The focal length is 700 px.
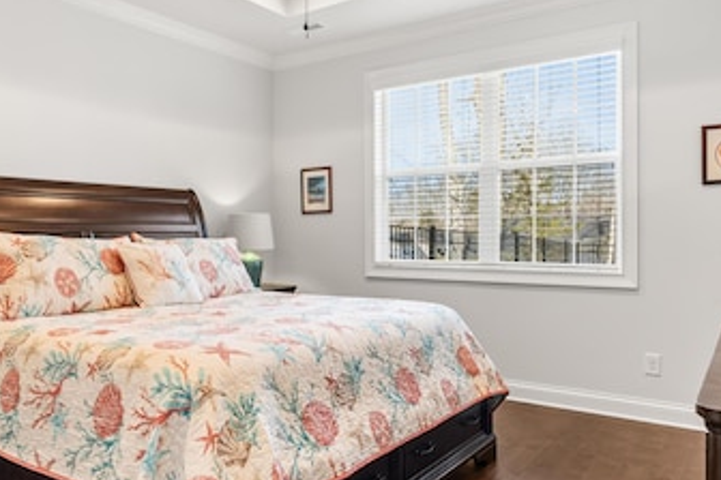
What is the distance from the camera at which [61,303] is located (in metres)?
2.99

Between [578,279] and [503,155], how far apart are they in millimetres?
922

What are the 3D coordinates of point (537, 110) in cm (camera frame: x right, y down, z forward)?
(108, -80, 442)

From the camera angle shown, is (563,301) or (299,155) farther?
(299,155)

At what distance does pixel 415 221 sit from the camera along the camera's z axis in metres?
4.92

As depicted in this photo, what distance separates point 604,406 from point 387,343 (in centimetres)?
205

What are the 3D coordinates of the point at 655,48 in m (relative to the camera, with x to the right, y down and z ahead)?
(1.61, -1.06, 3.98)

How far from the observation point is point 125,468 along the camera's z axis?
194 centimetres

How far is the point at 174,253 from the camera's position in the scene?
358 cm

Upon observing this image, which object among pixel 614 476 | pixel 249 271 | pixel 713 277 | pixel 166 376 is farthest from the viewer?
pixel 249 271

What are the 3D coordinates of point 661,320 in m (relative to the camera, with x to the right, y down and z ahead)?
(1.64, 0.44, 3.98)

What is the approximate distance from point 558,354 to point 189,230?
2.45 meters

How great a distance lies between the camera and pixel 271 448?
1.90 m

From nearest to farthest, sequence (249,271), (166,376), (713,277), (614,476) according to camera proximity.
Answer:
(166,376), (614,476), (713,277), (249,271)

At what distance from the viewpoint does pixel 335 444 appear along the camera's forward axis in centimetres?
221

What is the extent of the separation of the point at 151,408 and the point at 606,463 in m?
2.29

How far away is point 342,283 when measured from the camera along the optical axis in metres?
5.19

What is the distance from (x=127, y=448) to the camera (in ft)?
6.38

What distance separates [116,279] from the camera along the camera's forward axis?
10.9 feet

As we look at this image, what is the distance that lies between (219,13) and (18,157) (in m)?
1.59

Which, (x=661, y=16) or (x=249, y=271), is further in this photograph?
(x=249, y=271)

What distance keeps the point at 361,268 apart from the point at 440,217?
0.71 metres

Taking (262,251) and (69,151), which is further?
(262,251)
